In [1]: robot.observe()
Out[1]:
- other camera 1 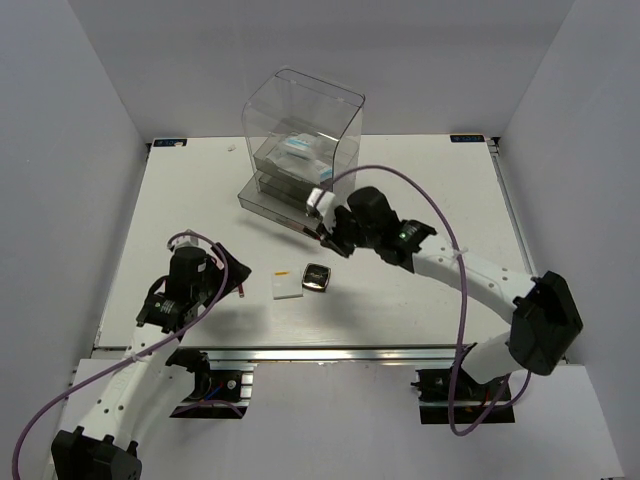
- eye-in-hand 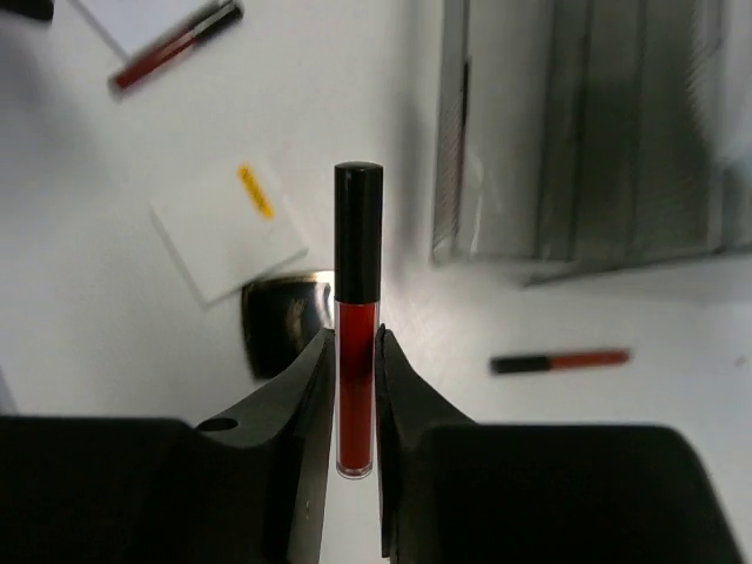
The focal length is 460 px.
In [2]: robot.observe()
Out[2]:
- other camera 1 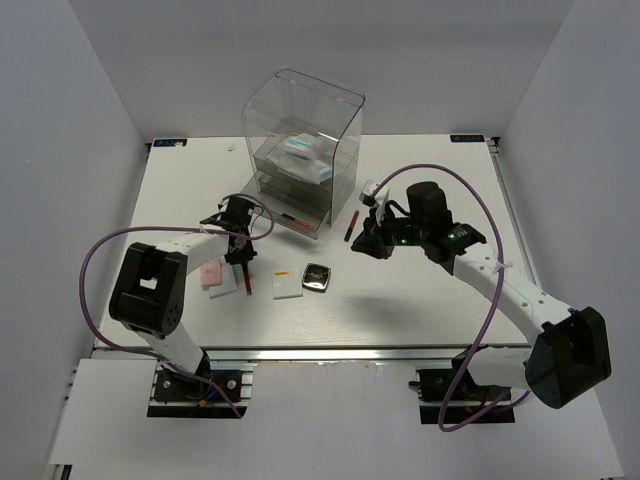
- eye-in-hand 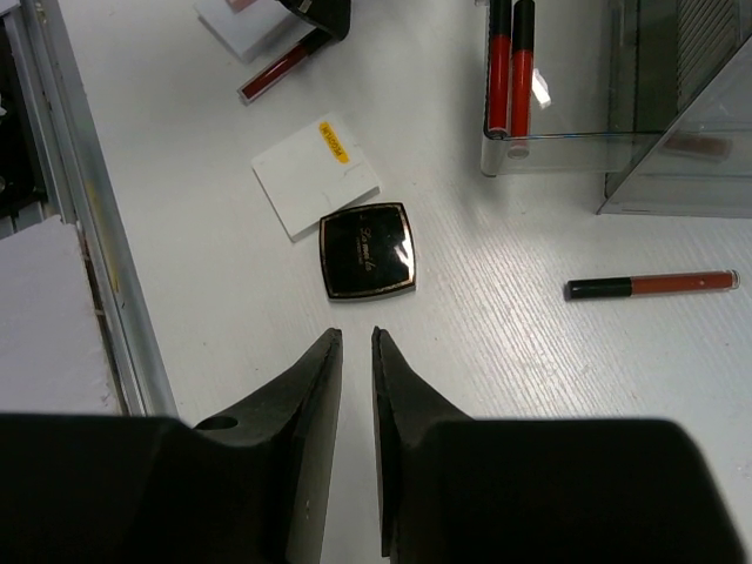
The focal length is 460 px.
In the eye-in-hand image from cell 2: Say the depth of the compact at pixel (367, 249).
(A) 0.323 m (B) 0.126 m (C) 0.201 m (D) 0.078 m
(A) 0.323 m
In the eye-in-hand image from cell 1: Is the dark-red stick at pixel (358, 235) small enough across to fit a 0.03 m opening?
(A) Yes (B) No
(A) Yes
